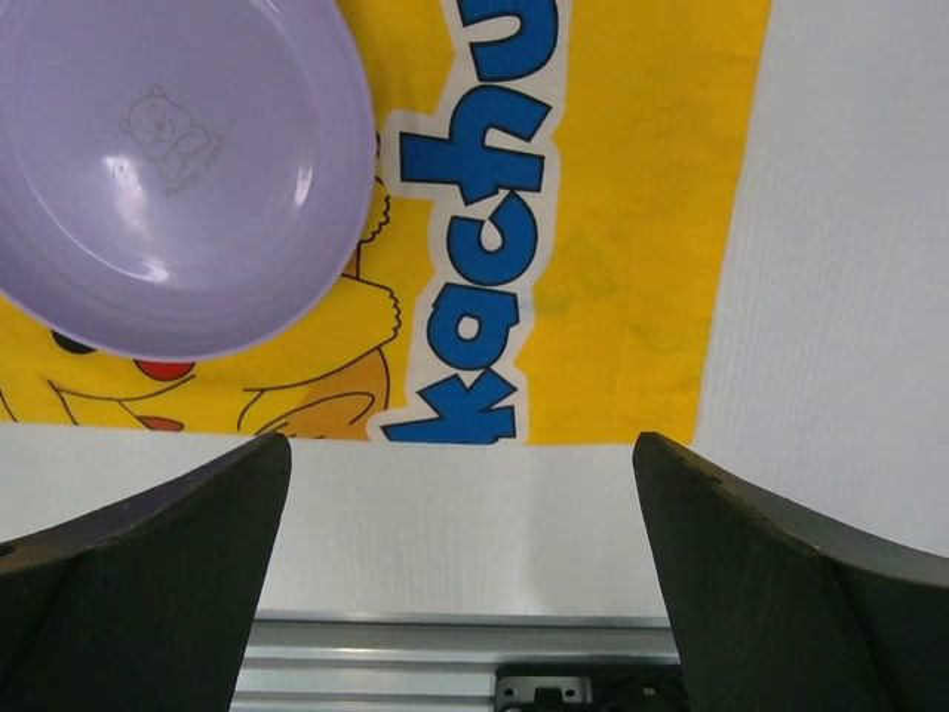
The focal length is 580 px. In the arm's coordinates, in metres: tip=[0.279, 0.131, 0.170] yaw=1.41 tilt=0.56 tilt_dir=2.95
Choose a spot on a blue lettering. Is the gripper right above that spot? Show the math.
Blue lettering: pixel (476, 276)
Spot straight below the gripper: (459, 308)
Offset right in the image ≈ 0.009 m
Offset up in the image ≈ 0.017 m
Image right, in the arm's axes = (cos(yaw), sin(yaw)) = (cos(1.41), sin(1.41)) = (0.160, 0.987)
Image up, in the arm's axes = (-sin(yaw), cos(yaw)) = (-0.987, 0.160)
Move = offset right * image right + offset up * image up = 0.009 * (0.160, 0.987) + 0.017 * (-0.987, 0.160) = (-0.015, 0.012) m
Goal = tip + move = (0.279, 0.131) + (-0.015, 0.012) = (0.264, 0.143) m
Length of the move = sqrt((-0.015)^2 + 0.012^2) = 0.019 m
Lined up (within 0.02 m)? 0.019 < 0.02, so yes
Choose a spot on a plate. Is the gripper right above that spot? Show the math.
Plate: pixel (165, 163)
Spot straight below the gripper: (459, 308)
Offset right in the image ≈ -0.135 m
Offset up in the image ≈ 0.070 m
Image right, in the arm's axes = (cos(yaw), sin(yaw)) = (cos(1.41), sin(1.41)) = (0.160, 0.987)
Image up, in the arm's axes = (-sin(yaw), cos(yaw)) = (-0.987, 0.160)
Move = offset right * image right + offset up * image up = -0.135 * (0.160, 0.987) + 0.070 * (-0.987, 0.160) = (-0.091, -0.122) m
Goal = tip + move = (0.279, 0.131) + (-0.091, -0.122) = (0.188, 0.009) m
Length of the move = sqrt((-0.091)^2 + (-0.122)^2) = 0.152 m
Lined up (within 0.02 m)? 0.152 >= 0.02, so no
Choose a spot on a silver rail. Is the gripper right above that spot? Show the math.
Silver rail: pixel (445, 653)
Spot straight below the gripper: (459, 308)
Offset right in the image ≈ -0.009 m
Offset up in the image ≈ -0.233 m
Image right, in the arm's axes = (cos(yaw), sin(yaw)) = (cos(1.41), sin(1.41)) = (0.160, 0.987)
Image up, in the arm's axes = (-sin(yaw), cos(yaw)) = (-0.987, 0.160)
Move = offset right * image right + offset up * image up = -0.009 * (0.160, 0.987) + (-0.233) * (-0.987, 0.160) = (0.229, -0.046) m
Goal = tip + move = (0.279, 0.131) + (0.229, -0.046) = (0.508, 0.085) m
Length of the move = sqrt(0.229^2 + (-0.046)^2) = 0.234 m
Lined up (within 0.02 m)? 0.234 >= 0.02, so no
